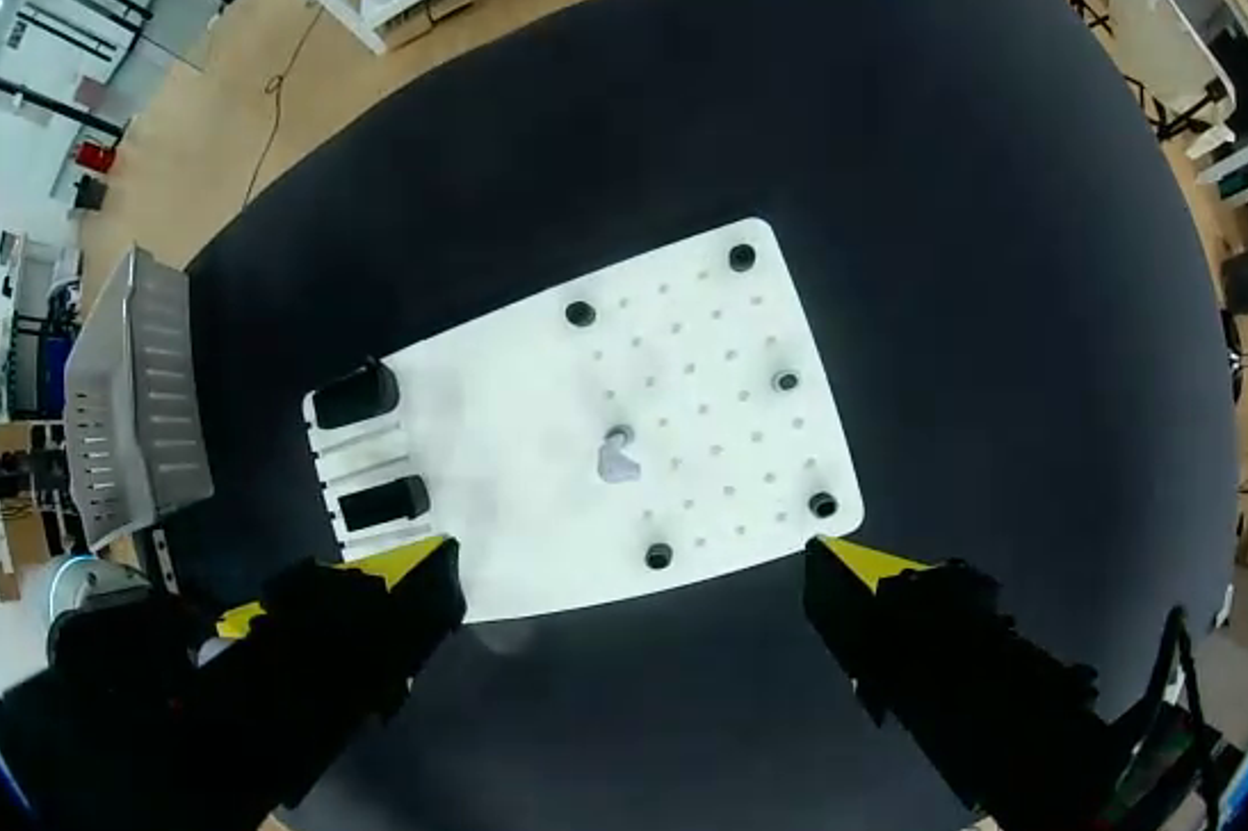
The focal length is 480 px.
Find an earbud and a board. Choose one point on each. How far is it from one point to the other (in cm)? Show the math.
Earbud: at (619, 455), depth ≈ 19.5 cm
Board: at (703, 334), depth ≈ 22.2 cm
Difference in the image plane ≈ 6.4 cm
Depth difference = 22.2 − 19.5 = 2.7 cm
Total distance = √(difference in the image plane² + depth difference²) = √(6.4² + 2.7²) = 6.9 cm
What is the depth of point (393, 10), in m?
1.012
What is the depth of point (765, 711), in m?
0.215
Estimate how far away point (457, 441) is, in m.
0.237
